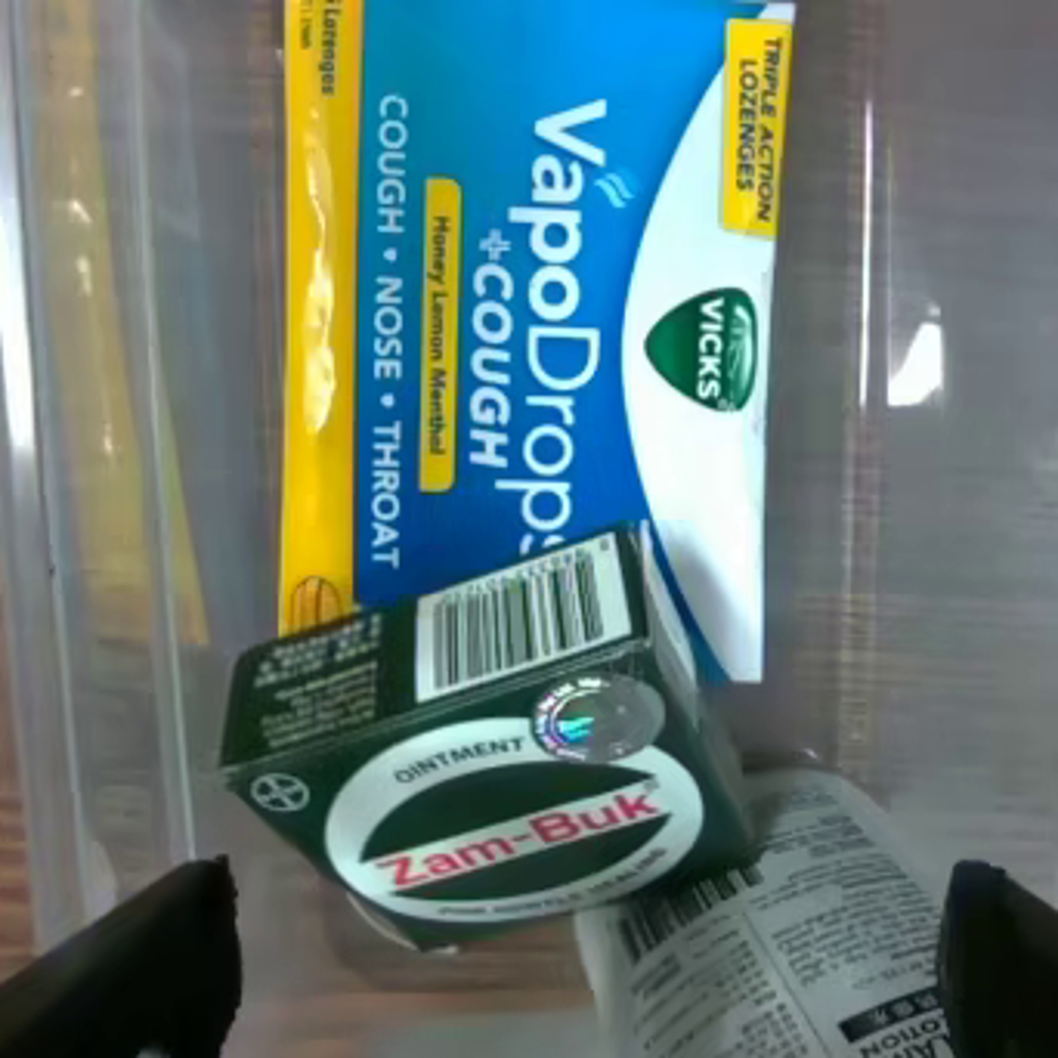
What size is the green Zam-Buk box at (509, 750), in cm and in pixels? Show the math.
Actual size ~ 5.9 cm
Endpoints: (278, 827), (695, 690)
Size in the image = sqrt((695 - 278)**2 + (827 - 690)**2) = 439 px
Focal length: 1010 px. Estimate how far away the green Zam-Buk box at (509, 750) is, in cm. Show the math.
Depth = focal length * actual size / size in the image = 1010 * 5.9 / 439 = 13.6 cm
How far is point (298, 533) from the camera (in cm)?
15.2
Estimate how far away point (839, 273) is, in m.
0.199
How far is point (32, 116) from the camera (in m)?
0.175
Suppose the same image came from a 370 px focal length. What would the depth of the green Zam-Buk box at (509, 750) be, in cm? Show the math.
Depth = focal length * actual size / size in the image = 370 * 5.9 / 439 = 5.0 cm
